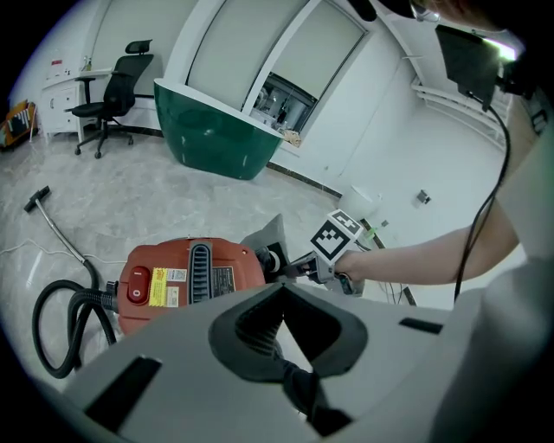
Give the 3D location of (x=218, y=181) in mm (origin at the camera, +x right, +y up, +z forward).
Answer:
(-535, 345, 1060)

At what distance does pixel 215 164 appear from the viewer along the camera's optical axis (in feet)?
3.360

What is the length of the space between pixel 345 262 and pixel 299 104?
2.040m

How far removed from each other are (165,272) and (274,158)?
182.9 centimetres

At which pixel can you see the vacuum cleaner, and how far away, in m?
(191, 278), 0.145 m

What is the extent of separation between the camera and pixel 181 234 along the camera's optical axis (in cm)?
61.1

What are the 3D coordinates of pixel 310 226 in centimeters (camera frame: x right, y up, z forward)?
(29.8, -5.5, 125.5)

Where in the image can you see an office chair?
(109, 108)

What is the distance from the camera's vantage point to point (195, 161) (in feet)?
3.119

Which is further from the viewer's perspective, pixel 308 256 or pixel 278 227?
pixel 278 227

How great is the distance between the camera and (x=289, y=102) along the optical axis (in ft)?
4.539

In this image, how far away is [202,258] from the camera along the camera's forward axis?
0.561 feet

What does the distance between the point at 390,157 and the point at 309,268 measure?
104.30 inches

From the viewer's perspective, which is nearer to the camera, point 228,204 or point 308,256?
point 308,256

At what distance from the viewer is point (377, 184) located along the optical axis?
6.317 ft

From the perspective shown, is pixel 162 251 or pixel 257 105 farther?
pixel 257 105

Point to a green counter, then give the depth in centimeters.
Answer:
(215,138), 83.7 centimeters

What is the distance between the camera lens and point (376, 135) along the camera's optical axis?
1.601 meters

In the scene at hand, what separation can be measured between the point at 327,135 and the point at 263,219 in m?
1.536

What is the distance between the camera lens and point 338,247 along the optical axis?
0.674 feet
